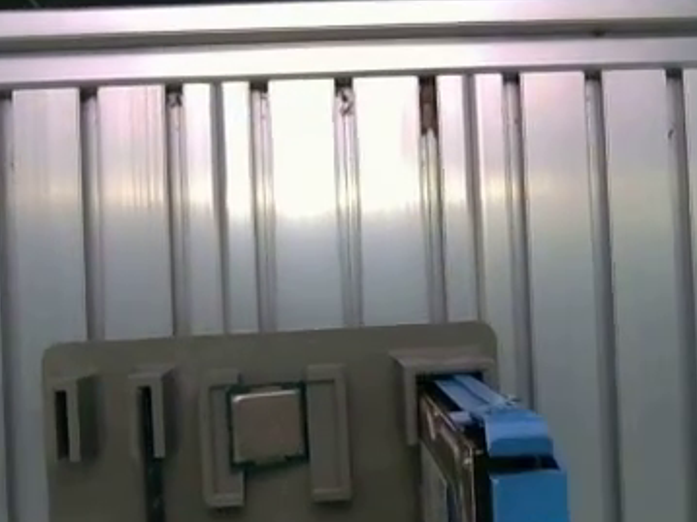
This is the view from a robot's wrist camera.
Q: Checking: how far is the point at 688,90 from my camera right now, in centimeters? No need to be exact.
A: 37 centimeters
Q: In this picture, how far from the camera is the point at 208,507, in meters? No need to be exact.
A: 0.35 meters
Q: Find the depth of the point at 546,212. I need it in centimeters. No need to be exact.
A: 37 centimeters
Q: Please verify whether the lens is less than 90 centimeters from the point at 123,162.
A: Yes
